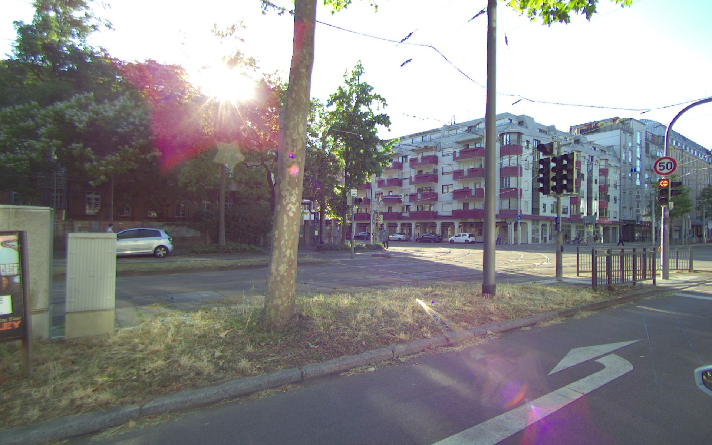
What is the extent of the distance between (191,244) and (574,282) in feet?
65.9

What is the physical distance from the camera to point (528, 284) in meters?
8.67

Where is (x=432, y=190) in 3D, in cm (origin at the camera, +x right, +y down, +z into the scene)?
(1145, -530, 5702)

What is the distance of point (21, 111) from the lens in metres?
19.0

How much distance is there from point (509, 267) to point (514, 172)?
122ft

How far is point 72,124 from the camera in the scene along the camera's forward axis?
68.5ft

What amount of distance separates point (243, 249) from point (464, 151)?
3865 cm

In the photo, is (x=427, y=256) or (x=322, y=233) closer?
(x=427, y=256)

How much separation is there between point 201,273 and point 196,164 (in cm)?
1198

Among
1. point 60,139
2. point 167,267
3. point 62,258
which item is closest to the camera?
point 62,258

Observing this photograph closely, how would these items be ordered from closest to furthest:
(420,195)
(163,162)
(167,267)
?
(167,267) < (163,162) < (420,195)

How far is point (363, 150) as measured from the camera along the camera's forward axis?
90.4 feet

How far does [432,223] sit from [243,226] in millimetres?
41320

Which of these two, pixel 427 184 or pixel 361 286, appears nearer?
pixel 361 286

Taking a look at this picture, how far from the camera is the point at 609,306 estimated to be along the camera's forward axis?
7022 millimetres

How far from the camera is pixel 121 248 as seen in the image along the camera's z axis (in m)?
18.6

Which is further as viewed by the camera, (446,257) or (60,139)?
(60,139)

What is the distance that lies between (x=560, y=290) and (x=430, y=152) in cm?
5288

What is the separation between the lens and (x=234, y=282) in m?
10.2

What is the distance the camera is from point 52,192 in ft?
117

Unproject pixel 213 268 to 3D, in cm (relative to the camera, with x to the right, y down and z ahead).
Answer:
(-526, 150, 1323)

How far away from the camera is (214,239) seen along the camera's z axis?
26457mm

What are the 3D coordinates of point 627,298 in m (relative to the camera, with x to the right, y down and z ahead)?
(5.75, 1.51, 7.83)
